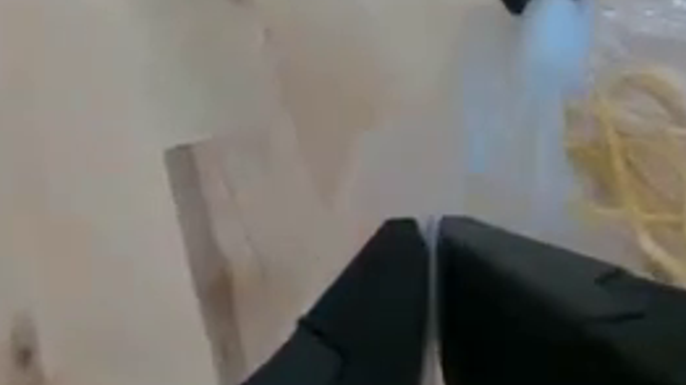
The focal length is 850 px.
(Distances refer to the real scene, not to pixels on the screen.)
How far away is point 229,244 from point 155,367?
41 mm

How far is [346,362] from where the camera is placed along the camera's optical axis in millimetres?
70

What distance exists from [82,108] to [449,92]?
0.122 metres

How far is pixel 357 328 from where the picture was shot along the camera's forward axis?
75 mm

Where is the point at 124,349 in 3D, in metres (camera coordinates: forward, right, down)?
(0.244, -0.062, 0.044)

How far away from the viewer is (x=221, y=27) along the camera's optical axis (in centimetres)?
29.6

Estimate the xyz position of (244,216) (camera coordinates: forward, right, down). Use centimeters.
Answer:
(26.3, -3.0, 0.7)

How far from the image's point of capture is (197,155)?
273 mm

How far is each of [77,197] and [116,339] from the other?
0.158 feet

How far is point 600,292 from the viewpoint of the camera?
74mm

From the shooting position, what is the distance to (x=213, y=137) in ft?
0.905

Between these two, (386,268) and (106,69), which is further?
(106,69)

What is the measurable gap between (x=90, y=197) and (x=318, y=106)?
0.257 ft

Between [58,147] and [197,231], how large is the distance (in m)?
0.055

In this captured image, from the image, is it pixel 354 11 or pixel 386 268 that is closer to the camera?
pixel 386 268

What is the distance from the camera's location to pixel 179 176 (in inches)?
10.60

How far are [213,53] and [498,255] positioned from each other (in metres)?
0.218

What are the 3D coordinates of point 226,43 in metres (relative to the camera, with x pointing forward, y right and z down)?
(0.293, -0.041, -0.052)

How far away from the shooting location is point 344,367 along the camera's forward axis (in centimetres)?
6.9

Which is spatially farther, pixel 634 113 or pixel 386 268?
pixel 634 113

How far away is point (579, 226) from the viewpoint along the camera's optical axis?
0.263 m
